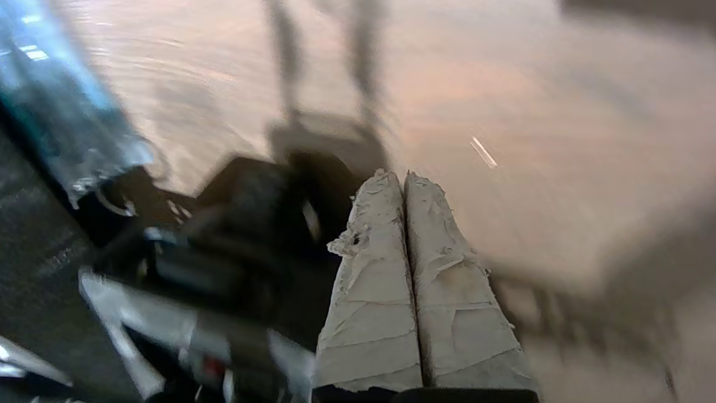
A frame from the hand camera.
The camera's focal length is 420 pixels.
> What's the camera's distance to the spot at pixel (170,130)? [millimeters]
637 millimeters.
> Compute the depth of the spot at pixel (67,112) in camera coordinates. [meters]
0.611 meters.
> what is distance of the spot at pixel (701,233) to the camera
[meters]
0.421 meters.
